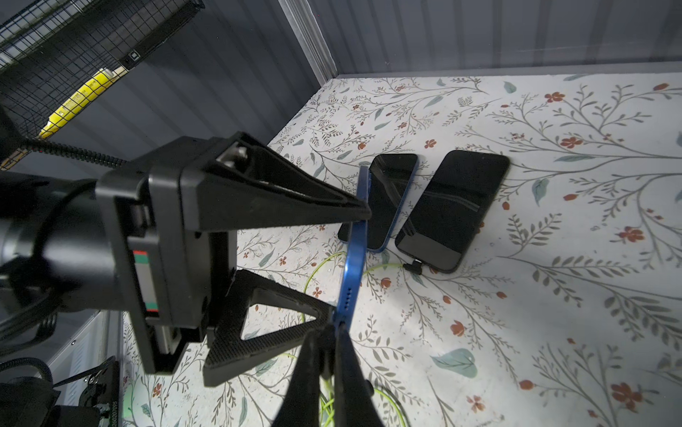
By my estimate, pixel (310, 54) is 26 inches from the camera.
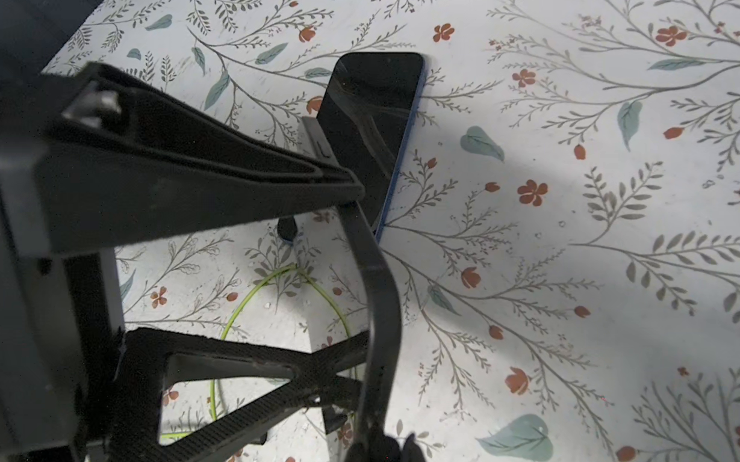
By my estimate, pixel (578, 206) is 9 inches from the camera.
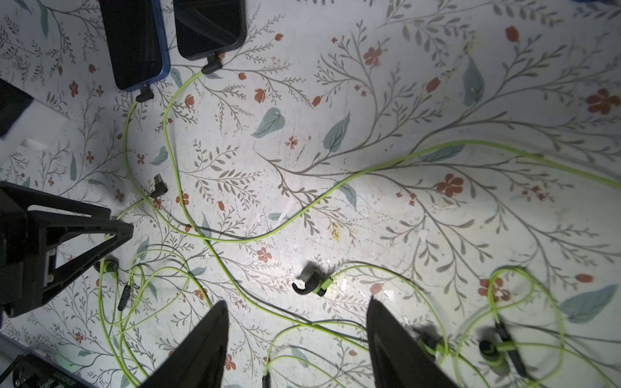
By my estimate, pixel (78, 87) is 10 inches from the camera.
